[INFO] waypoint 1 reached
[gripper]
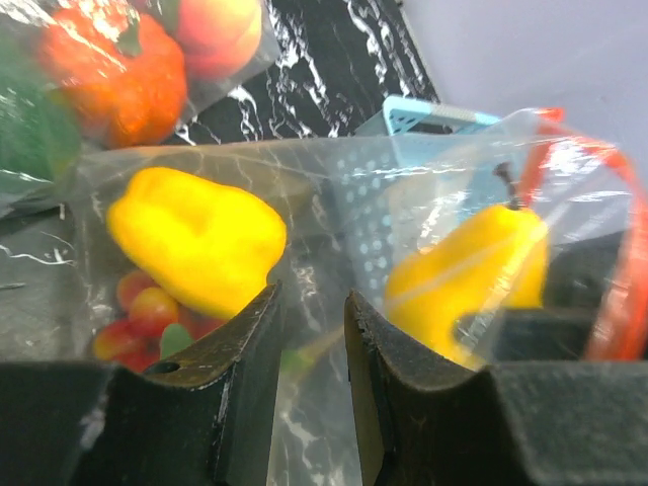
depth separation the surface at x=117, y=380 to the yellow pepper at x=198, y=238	15 centimetres
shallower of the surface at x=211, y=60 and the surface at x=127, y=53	the surface at x=127, y=53
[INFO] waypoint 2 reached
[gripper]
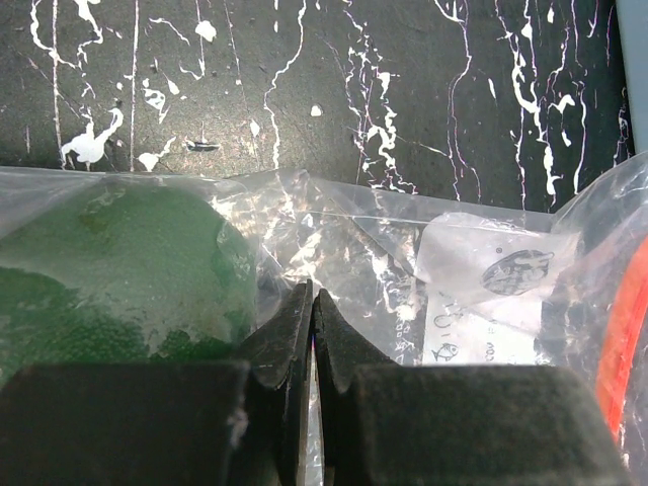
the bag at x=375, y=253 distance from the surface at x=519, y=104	12 centimetres
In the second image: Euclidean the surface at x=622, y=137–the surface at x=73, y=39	31 centimetres
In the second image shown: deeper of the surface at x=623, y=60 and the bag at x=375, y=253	the surface at x=623, y=60
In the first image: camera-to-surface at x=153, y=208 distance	19 centimetres
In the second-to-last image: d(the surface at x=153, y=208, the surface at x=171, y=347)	7 centimetres
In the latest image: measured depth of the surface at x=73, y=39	12 centimetres
